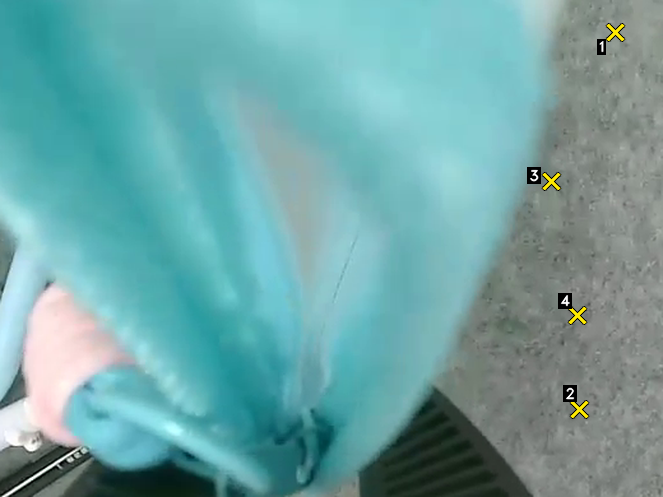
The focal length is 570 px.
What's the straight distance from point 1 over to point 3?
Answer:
They're about 6.7 centimeters apart.
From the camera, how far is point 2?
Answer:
Depth: 25.4 centimeters.
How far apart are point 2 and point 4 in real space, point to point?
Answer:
About 4.3 centimeters.
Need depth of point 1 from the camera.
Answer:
Maybe 23.7 centimeters.
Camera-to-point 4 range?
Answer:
I'd estimate 24.8 centimeters.
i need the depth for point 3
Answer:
That's 23.8 centimeters.
